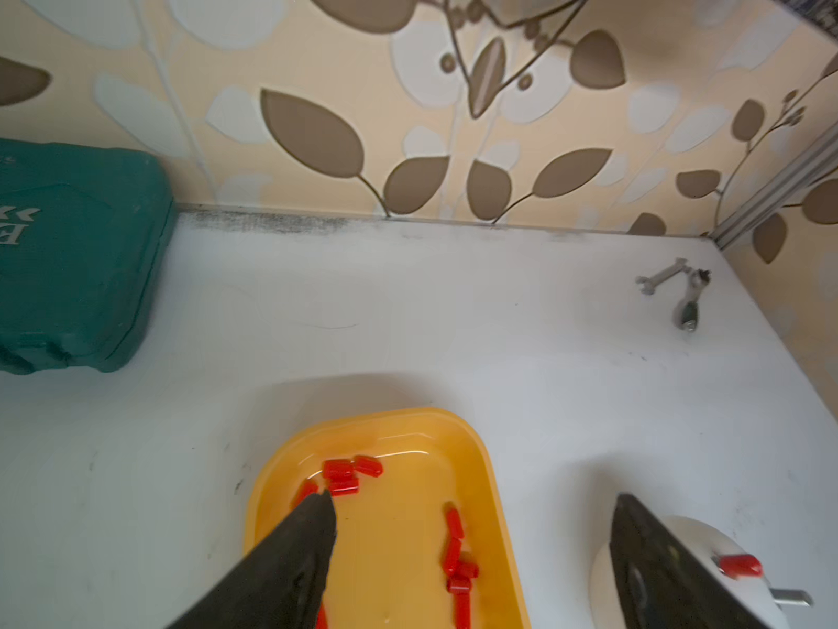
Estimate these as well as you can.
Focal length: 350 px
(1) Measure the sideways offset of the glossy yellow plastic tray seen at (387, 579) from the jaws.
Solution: Left 0.065 m.
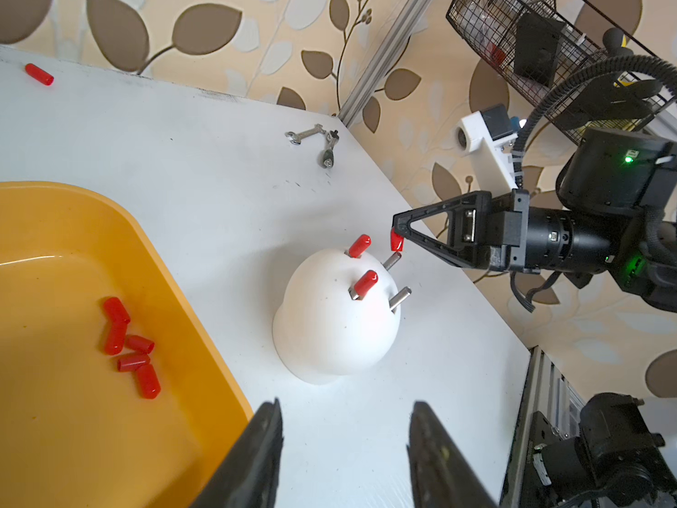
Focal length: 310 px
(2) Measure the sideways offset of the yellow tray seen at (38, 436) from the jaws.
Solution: Left 0.185 m.
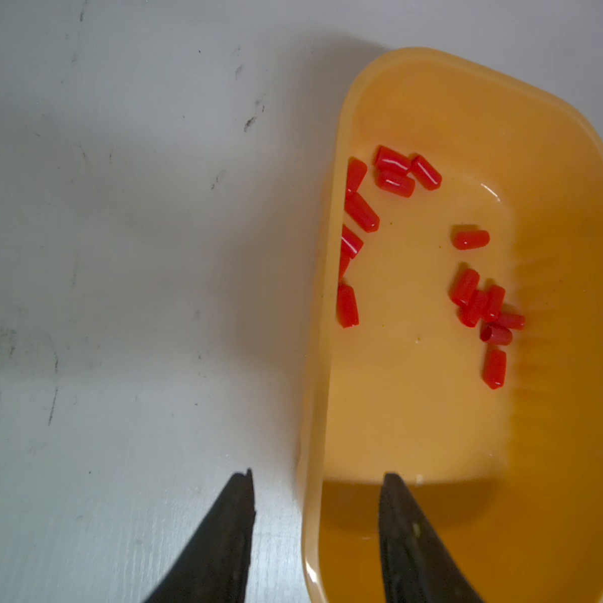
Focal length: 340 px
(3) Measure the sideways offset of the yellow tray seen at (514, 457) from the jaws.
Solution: Right 0.123 m.
